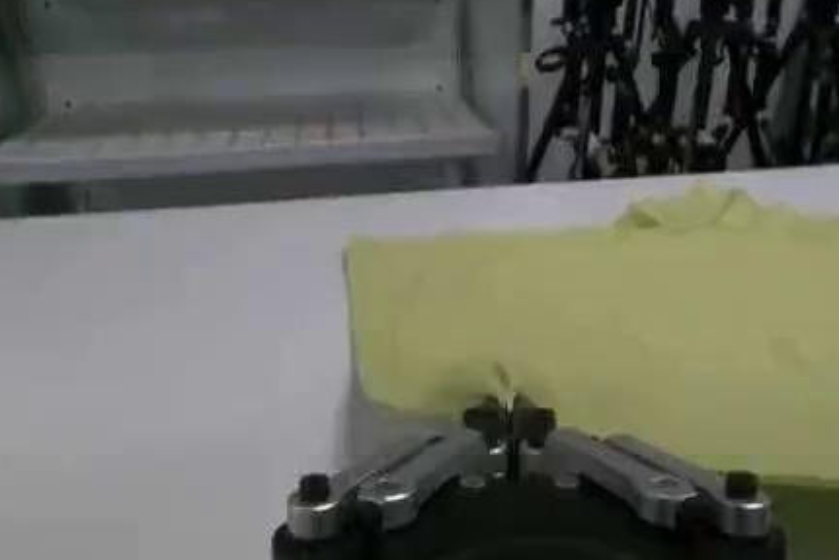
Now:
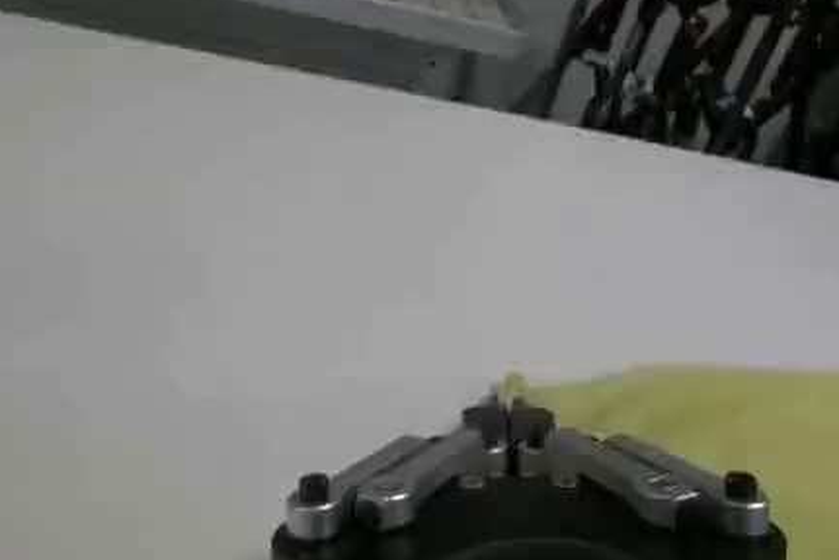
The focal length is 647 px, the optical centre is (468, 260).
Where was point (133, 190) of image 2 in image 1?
[257, 274]
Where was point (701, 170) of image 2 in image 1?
[603, 190]
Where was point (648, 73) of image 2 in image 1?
[606, 133]
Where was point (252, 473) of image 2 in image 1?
[336, 359]
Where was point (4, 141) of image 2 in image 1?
[191, 267]
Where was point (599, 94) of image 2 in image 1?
[577, 159]
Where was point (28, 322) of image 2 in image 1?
[229, 329]
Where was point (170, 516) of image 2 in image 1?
[306, 375]
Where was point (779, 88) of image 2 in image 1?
[733, 112]
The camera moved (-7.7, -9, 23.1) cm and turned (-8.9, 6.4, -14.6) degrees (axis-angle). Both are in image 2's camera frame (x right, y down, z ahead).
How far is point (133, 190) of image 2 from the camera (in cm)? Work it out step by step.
In image 1: (257, 274)
Lens distortion: small
With the camera's turn undone = (257, 274) rotated by (8.9, -6.4, 14.6) degrees = (187, 106)
Shift in y = 106 - 190 = -84 px
Pixels from centre = 106 - 260 = -154 px
Depth = (focal length · move down - pixels from centre · move ahead) / shift = (647 · (-9) - (-154) · 23.1) / (-84) = (-5823 - (-3557.4)) / (-84) = -2265.6 / (-84) = 27.0 cm
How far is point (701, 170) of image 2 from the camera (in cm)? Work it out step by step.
In image 1: (603, 190)
Lens distortion: small
With the camera's turn undone = (603, 190) rotated by (8.9, -6.4, 14.6) degrees = (558, 117)
Shift in x = 558 - 701 = -143 px
Pixels from centre = 558 - 468 = 90 px
Depth = (focal length · move right - pixels from centre · move ahead) / shift = (647 · (-7.7) - 90 · 23.1) / (-143) = (-4981.9 - 2079) / (-143) = -7060.9 / (-143) = 49.4 cm
